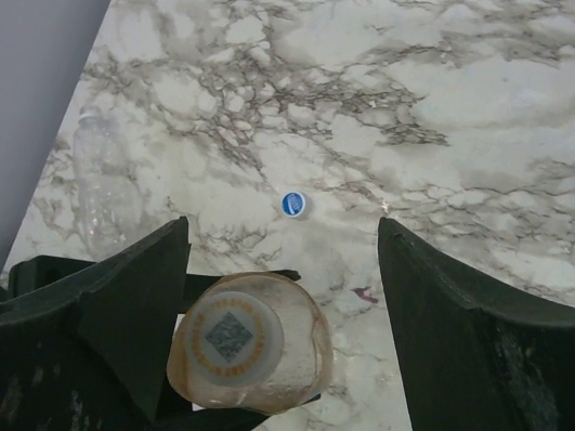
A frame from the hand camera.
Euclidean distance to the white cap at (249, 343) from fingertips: 3.9 cm.
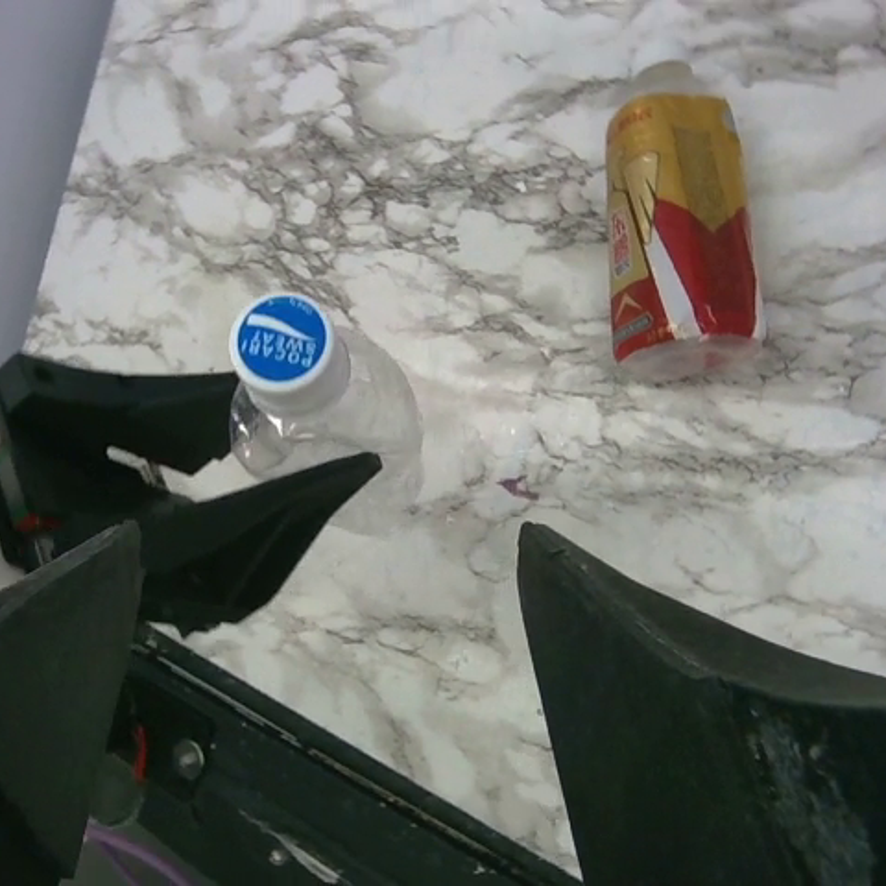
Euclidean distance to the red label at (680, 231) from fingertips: 30.0 cm.
